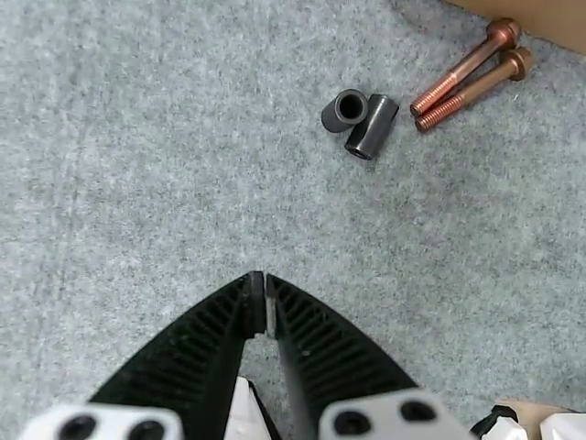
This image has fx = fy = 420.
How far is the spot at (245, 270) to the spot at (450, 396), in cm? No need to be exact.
Just about 15 cm.
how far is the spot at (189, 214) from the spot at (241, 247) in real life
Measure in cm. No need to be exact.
3 cm or so.
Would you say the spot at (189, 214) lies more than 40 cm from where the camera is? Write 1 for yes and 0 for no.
0
